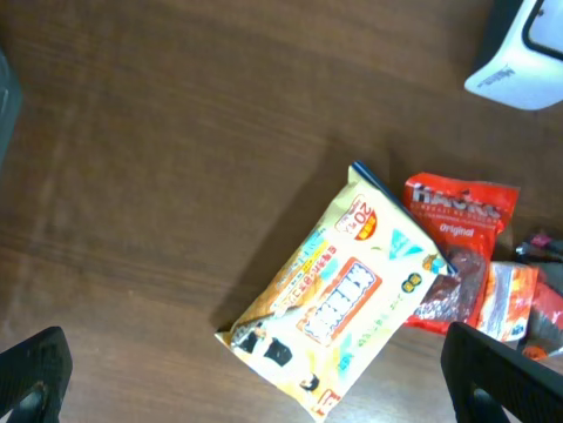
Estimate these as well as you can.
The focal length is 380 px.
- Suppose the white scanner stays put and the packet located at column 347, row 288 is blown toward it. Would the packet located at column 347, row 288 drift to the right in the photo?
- Yes.
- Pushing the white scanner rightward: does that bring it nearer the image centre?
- No.
